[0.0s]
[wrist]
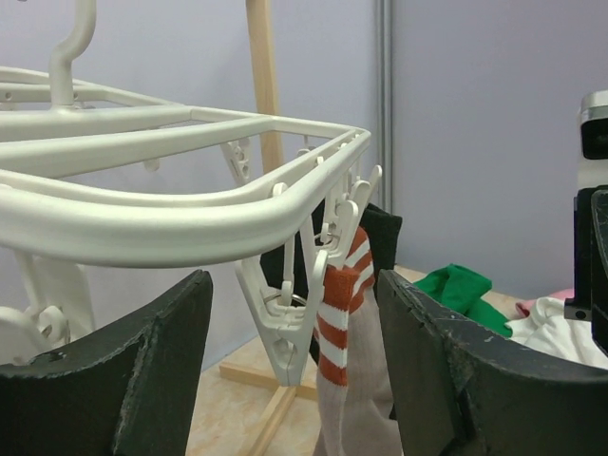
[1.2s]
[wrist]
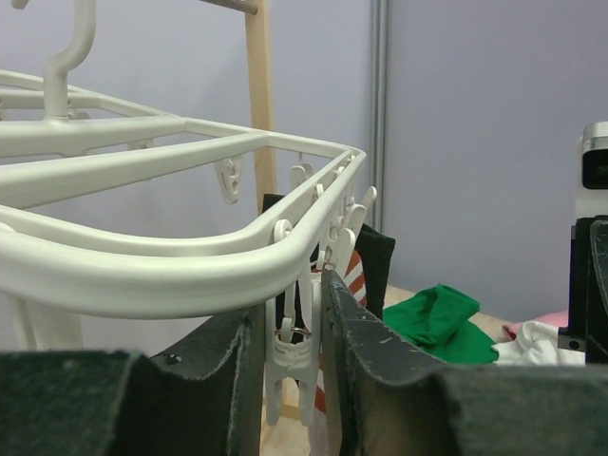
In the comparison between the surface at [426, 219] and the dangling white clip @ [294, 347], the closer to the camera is the dangling white clip @ [294, 347].
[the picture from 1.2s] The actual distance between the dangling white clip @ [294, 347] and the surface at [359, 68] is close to 89.9 cm.
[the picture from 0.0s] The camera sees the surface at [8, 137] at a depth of 20.8 cm.
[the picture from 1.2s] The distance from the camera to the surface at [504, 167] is 84.7 cm.
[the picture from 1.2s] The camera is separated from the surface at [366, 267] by 33.2 cm.
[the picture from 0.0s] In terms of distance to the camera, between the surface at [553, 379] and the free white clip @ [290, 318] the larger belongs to the free white clip @ [290, 318].
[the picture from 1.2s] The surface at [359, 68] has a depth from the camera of 92.7 cm.
